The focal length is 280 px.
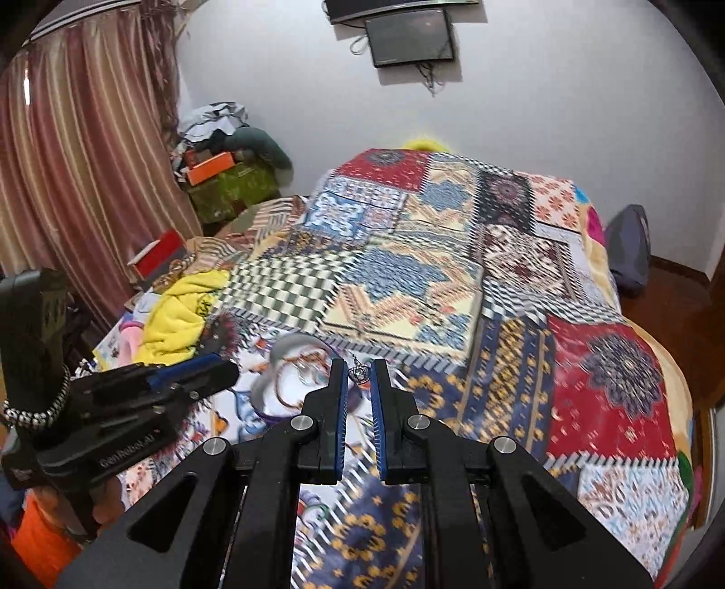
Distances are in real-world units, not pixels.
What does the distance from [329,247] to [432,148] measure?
3.450 ft

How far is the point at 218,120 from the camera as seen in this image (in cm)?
127.1

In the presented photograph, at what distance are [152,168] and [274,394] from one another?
6.319ft

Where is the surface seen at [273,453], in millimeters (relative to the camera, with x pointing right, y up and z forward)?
(-21, -41, 64)

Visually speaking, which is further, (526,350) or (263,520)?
(526,350)

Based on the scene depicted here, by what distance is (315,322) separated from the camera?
34.1 centimetres

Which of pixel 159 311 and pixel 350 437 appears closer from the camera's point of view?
pixel 350 437

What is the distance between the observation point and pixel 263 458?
0.202 feet

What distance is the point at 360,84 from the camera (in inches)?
44.83

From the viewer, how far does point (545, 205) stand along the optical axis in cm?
52.7

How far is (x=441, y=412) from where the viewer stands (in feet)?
0.771

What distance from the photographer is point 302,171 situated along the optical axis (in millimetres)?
1670

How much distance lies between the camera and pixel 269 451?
0.211 feet

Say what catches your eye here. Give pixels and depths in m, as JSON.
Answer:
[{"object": "tray", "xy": [283, 350], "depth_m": 0.285}, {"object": "small silver crown-shaped charm", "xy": [358, 372], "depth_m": 0.283}]

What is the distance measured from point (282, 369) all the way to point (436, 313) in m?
0.175

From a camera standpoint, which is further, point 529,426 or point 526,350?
point 526,350

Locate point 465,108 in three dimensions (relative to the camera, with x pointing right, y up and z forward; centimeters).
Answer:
(53.7, 92.2, 103.7)

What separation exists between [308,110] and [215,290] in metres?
1.331
